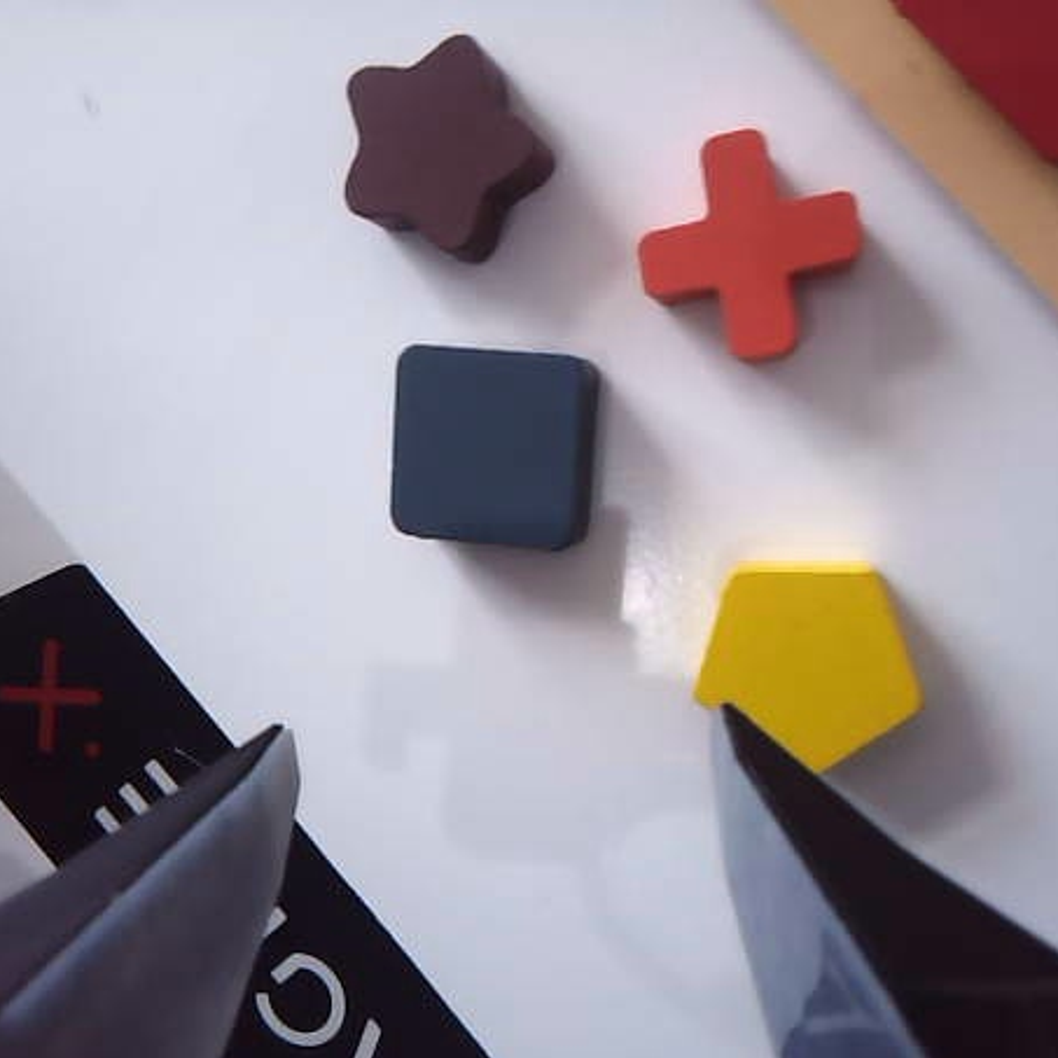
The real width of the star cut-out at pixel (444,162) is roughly 3 centimeters.
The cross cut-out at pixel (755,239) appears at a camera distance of 17 centimeters.
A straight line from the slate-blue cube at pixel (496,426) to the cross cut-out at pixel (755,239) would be 5 centimeters long.
